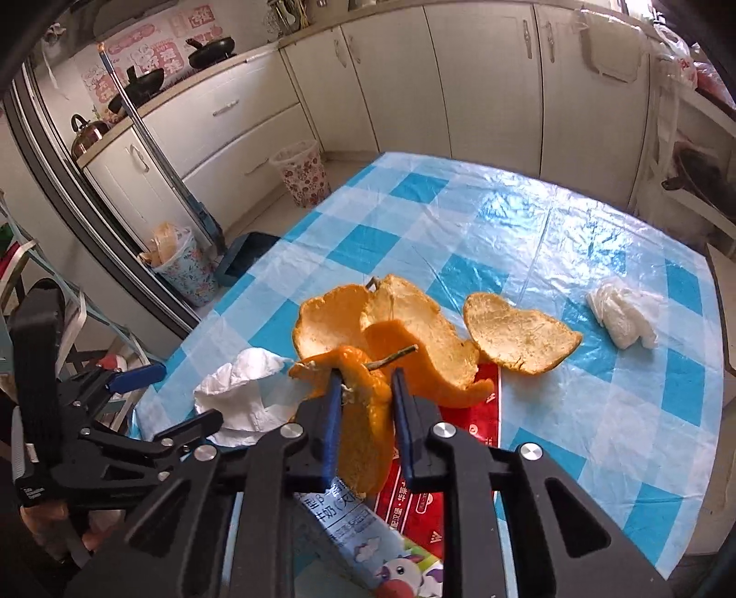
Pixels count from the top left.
**For the bag near column 184, row 267 and the checked table near column 529, row 221, which is farther from the camera?**
The bag.

**Find the depth of the surface at column 603, row 365. Measure in meters. Roughly is fine.**
0.15 m.

**Is the red wrapper near column 420, row 518 less than 0.2 m from the camera? (Y/N)**
Y.

**Tell me the distance from the viewpoint to the surface at column 391, row 271. Measure in meters. Roughly is fine.**
0.25 m.

**What depth does the camera see the separate peel near column 518, row 334 at in meters? Roughly is fine.**
0.18 m.

**Where along the depth axis is the surface at column 492, row 174, counting from the camera in meters? Roughly is fine.**
0.30 m.

**Which is farther from the spot the photo was taken from, the surface at column 363, row 313 or the surface at column 223, row 162?**
The surface at column 223, row 162.

